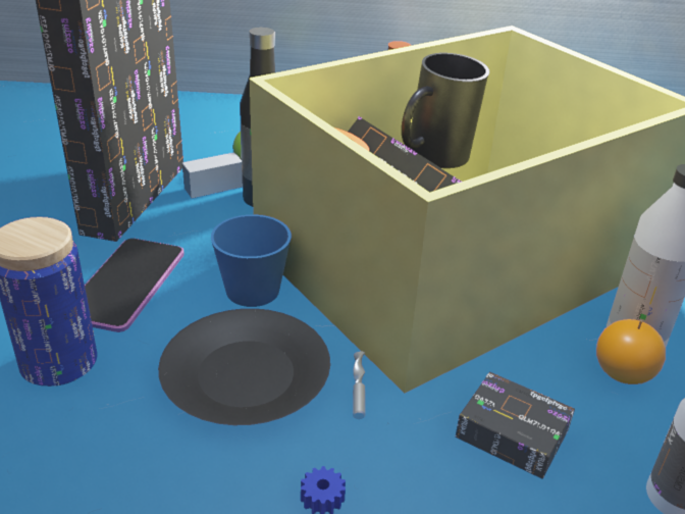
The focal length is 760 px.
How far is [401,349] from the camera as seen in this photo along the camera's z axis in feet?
2.386

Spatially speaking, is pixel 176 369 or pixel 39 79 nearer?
pixel 176 369

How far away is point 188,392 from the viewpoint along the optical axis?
2.369 feet

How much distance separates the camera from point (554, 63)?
0.961 m

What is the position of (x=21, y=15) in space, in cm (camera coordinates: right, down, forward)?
(-52.9, -39.8, 126.6)

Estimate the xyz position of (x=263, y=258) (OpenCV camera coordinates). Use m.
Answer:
(-0.083, 0.002, 0.800)

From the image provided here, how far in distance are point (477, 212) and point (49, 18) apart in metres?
0.487

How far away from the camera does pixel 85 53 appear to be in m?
0.806

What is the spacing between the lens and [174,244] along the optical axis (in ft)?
3.096

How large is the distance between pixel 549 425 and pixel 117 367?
421 mm

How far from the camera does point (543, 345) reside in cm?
81.5

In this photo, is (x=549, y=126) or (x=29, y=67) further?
(x=29, y=67)

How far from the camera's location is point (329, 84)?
873 mm

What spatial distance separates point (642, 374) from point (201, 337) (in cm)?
44.5

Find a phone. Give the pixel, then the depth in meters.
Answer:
(128, 281), 0.863 meters

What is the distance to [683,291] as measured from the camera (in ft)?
2.517

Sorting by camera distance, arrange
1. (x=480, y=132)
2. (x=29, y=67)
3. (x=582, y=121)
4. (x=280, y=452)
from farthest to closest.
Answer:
(x=29, y=67) > (x=480, y=132) > (x=582, y=121) > (x=280, y=452)

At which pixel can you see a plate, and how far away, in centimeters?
(244, 366), 76.4 centimeters

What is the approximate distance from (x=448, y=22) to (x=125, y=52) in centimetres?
57.9

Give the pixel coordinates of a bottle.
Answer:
(664,255)
